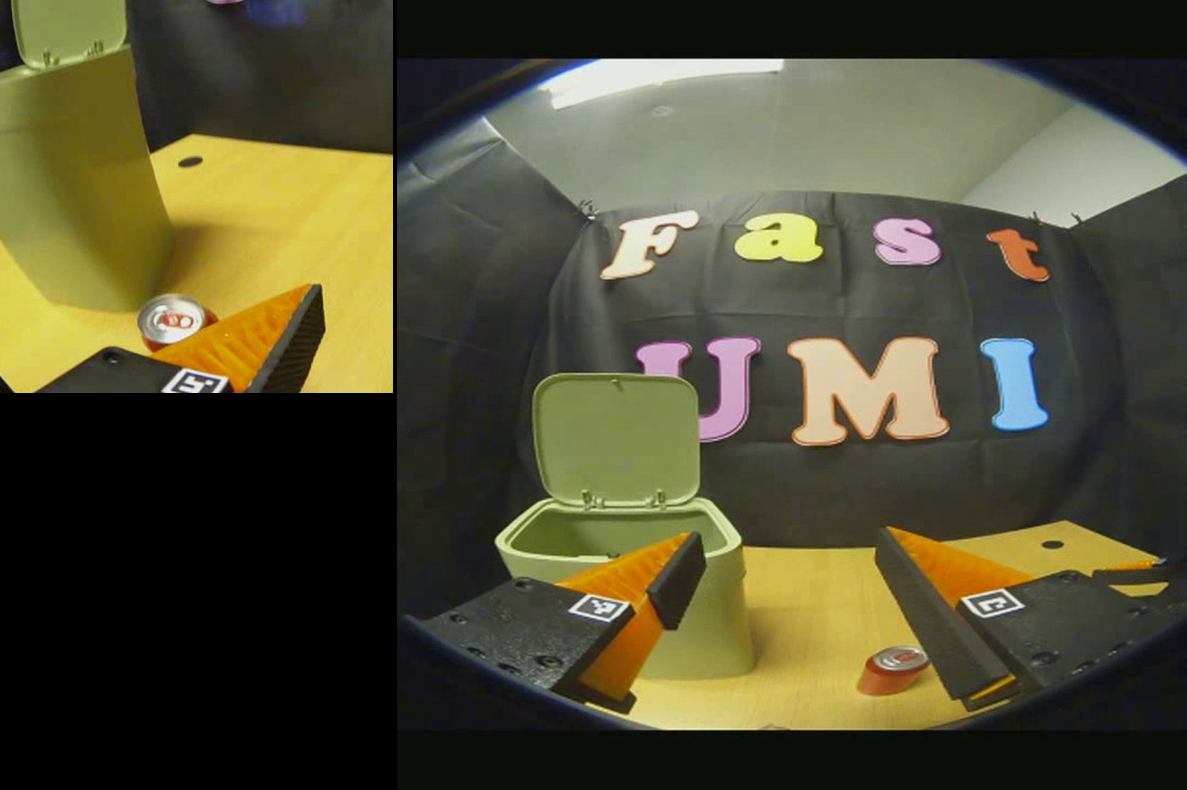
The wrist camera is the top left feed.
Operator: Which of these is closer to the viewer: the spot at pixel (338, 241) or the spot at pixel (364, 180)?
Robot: The spot at pixel (338, 241).
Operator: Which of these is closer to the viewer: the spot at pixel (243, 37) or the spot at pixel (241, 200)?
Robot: The spot at pixel (241, 200).
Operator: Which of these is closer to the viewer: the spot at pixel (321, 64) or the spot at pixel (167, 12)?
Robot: The spot at pixel (321, 64).
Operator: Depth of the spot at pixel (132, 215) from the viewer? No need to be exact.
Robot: 41 cm.
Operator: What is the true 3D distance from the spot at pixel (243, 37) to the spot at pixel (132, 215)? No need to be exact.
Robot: 50 cm.
